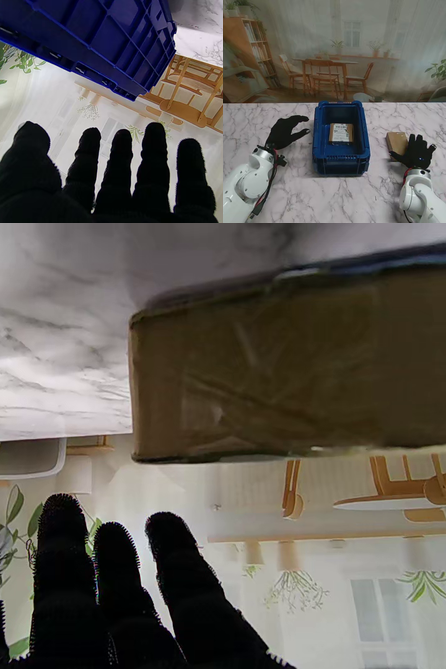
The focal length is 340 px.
1. pixel x=288, y=590 or pixel x=423, y=459 nearer to camera
Pixel x=288, y=590
2. pixel x=287, y=565 or pixel x=134, y=294 nearer to camera
Pixel x=134, y=294
3. pixel x=104, y=395 or pixel x=276, y=641 nearer to camera
Pixel x=104, y=395
4. Give me the range from the camera to pixel x=19, y=639.
19.4 inches
5. What's the distance between pixel x=104, y=395 and pixel x=134, y=294?
5.5 inches
